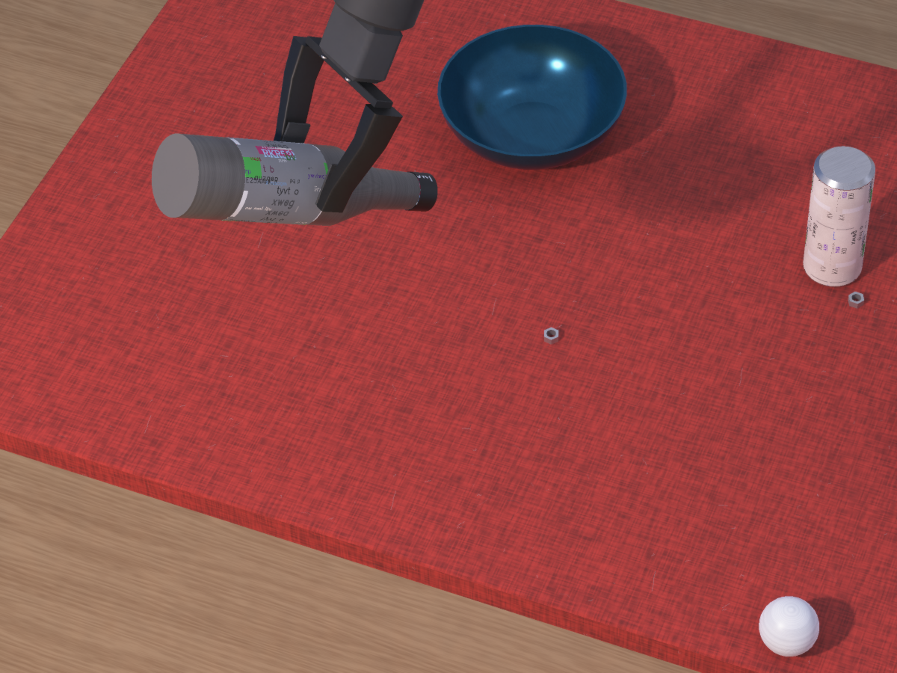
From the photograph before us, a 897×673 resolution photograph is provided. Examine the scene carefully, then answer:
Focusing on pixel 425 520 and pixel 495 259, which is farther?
pixel 495 259

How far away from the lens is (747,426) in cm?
216.2

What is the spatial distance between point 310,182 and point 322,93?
0.64 meters

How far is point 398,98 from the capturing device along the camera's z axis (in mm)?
2440

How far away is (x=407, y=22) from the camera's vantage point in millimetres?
1780

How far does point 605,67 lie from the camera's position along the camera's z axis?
239.9cm

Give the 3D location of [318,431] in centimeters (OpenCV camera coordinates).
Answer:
(-11.3, 8.3, 217.4)

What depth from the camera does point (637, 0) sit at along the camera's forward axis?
12.795ft

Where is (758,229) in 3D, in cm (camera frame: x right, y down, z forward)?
(28.6, -9.8, 231.2)

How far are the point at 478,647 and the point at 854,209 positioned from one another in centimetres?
111.9

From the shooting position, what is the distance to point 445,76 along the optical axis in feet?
7.82

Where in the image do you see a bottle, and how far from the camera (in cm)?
(270,182), 179.8 cm

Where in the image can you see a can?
(839, 215)

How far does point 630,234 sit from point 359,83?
574 mm

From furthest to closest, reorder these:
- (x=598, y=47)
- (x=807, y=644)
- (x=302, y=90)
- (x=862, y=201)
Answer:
(x=598, y=47), (x=862, y=201), (x=807, y=644), (x=302, y=90)

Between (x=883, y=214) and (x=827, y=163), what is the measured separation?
0.536 ft

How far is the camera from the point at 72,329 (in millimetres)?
2260

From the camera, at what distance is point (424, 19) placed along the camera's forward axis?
2.51 meters

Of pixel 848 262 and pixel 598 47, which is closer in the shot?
pixel 848 262
